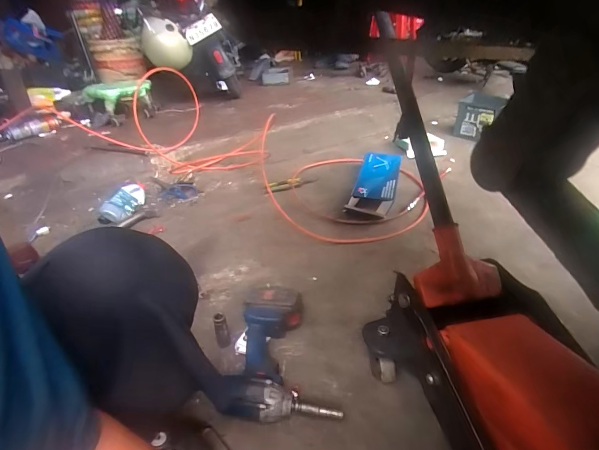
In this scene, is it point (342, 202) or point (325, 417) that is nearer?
point (325, 417)

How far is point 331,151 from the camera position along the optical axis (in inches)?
56.66

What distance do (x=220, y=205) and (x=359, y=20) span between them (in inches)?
31.22

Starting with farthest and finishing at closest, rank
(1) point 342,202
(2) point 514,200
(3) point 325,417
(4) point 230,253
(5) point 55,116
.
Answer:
1. (5) point 55,116
2. (1) point 342,202
3. (4) point 230,253
4. (3) point 325,417
5. (2) point 514,200

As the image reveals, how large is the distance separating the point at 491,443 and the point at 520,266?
0.638 meters

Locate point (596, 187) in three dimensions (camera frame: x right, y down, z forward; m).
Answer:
(0.899, -0.113, 1.044)

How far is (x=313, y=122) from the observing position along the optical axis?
1.689 metres

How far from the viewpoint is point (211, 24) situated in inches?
64.92

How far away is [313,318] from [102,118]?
162.9 centimetres

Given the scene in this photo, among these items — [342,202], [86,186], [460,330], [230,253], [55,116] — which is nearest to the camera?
[460,330]

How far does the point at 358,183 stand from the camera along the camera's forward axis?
3.472 ft

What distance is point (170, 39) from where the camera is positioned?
5.773ft

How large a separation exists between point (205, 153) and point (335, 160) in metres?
0.527

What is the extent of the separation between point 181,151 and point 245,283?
0.825 meters

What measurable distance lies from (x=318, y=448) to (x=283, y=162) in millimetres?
1047

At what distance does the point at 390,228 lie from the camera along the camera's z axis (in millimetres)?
978

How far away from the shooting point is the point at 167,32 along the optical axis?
1702 millimetres

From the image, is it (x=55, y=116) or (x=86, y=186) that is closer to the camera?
(x=86, y=186)

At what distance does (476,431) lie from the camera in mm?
411

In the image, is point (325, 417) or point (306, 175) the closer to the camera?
point (325, 417)

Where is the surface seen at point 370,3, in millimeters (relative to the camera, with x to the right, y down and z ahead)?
(90, -282, 439)

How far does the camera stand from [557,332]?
517mm

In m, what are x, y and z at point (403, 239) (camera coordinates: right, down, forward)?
(0.280, 0.039, 0.930)
